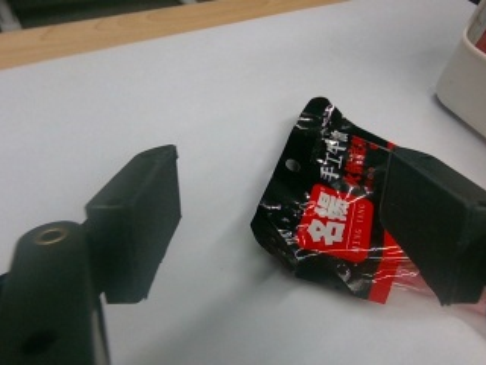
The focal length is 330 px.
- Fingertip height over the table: 0.061 metres
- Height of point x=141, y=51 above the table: 0.000 metres
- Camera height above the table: 0.141 metres
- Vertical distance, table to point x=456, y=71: 0.032 metres
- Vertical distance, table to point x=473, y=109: 0.018 metres
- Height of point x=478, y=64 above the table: 0.046 metres
